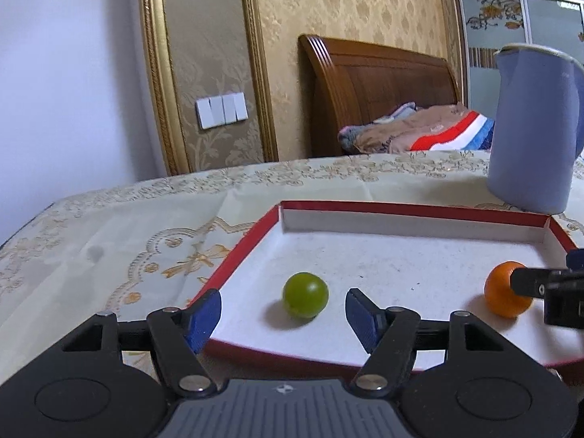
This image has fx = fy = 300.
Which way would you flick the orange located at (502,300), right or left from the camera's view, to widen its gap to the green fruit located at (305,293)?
Right.
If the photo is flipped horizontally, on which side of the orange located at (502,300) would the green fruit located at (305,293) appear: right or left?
Right.
